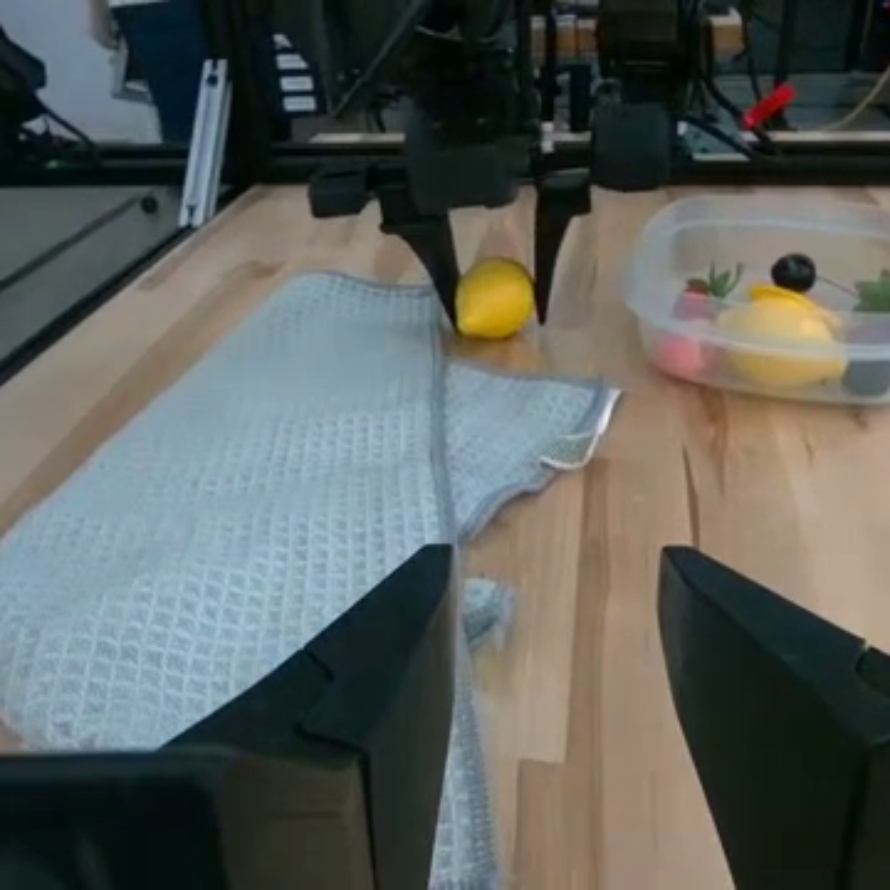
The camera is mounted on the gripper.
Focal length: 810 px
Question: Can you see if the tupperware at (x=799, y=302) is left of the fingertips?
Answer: No

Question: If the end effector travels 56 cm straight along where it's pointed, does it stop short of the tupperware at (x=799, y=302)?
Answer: No

